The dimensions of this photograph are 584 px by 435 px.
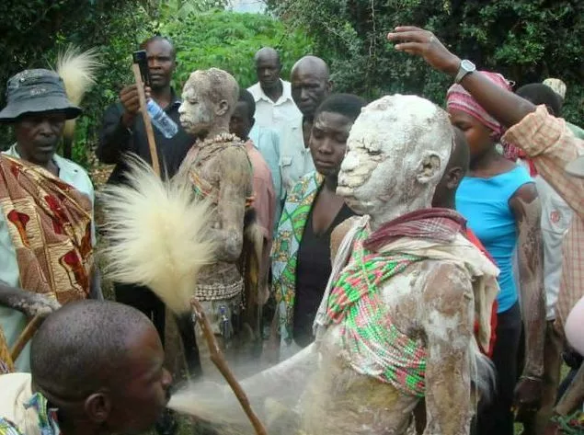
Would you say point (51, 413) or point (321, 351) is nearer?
point (51, 413)

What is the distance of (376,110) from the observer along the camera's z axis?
2.80m

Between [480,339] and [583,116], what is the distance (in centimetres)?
829

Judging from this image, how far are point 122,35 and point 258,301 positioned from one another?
3564 millimetres

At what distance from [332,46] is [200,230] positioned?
8.25m

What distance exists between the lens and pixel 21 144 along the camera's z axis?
172 inches

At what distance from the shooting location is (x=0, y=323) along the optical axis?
3.95 meters

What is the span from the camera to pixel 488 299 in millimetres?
2756

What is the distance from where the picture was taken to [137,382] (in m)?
2.16

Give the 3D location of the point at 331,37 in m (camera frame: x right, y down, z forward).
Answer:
(0.54, -2.48, 11.92)

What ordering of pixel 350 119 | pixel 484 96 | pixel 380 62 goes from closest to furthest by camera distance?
pixel 484 96
pixel 350 119
pixel 380 62

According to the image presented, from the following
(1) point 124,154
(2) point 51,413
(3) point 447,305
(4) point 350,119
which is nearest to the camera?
(2) point 51,413

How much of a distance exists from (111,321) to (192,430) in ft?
8.20

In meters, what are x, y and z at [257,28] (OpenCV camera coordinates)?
(-0.70, -3.75, 17.27)

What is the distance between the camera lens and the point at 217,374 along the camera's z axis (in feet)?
13.9

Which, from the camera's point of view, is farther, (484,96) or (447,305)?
(484,96)

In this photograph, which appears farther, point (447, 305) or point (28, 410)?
point (447, 305)

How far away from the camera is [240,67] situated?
1352cm

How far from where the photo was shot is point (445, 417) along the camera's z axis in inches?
102

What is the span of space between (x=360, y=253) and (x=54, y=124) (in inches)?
85.1

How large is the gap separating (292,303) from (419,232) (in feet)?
5.47

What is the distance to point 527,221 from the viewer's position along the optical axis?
4082 millimetres

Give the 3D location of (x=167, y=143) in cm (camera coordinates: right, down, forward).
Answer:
(-83, -50, 582)
